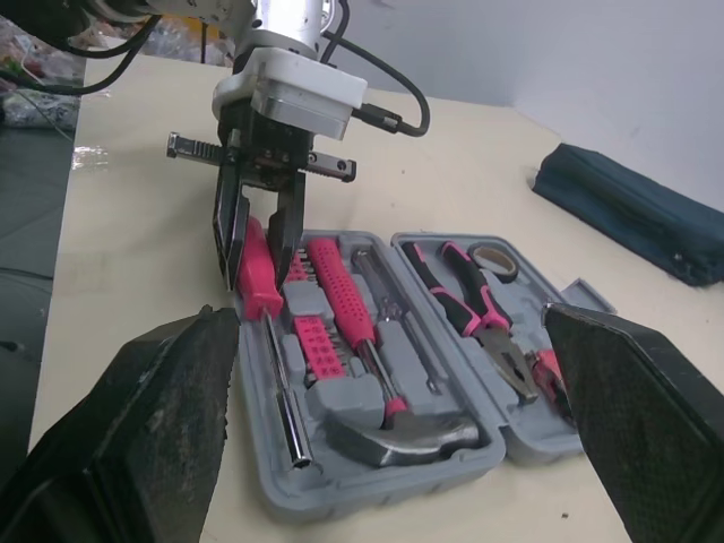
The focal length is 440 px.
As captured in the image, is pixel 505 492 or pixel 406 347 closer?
pixel 505 492

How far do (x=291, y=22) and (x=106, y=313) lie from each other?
0.193m

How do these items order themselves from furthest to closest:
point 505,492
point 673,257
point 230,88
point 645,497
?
point 673,257 > point 230,88 > point 505,492 > point 645,497

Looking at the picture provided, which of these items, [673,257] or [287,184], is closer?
[287,184]

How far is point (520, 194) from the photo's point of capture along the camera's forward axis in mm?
556

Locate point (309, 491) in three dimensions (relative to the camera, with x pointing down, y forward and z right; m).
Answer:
(0.088, 0.178, -0.020)

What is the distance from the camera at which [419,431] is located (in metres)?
0.216

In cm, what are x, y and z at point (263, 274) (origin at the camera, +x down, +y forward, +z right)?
(0.1, 25.5, -5.6)

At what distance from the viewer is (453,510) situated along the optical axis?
20.0cm

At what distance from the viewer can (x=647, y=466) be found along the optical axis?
2.56 inches

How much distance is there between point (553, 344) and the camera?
0.098m

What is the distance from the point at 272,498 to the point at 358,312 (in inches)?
4.73

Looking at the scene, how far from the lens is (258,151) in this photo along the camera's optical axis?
25.3cm

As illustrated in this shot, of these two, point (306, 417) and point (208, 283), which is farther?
point (208, 283)

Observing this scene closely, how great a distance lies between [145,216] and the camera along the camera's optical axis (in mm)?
321

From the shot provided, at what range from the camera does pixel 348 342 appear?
0.261 metres

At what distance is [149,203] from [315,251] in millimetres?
137

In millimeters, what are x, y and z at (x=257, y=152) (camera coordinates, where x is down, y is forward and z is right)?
(-69, 253, -58)

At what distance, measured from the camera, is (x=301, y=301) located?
0.874 ft

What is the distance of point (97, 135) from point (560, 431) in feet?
1.449

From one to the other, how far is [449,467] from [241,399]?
0.342 ft

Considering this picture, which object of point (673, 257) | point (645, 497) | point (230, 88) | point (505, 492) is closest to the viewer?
point (645, 497)

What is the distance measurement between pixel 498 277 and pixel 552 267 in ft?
0.293
